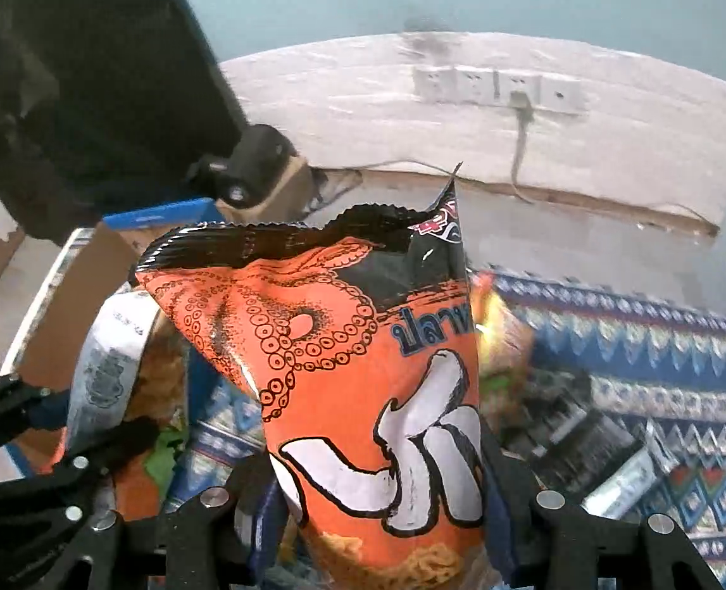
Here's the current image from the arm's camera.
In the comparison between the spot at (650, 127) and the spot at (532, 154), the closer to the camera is the spot at (650, 127).
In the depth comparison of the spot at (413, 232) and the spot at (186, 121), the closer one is the spot at (413, 232).
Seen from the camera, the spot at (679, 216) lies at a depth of 704 mm.
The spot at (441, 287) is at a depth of 97 mm.
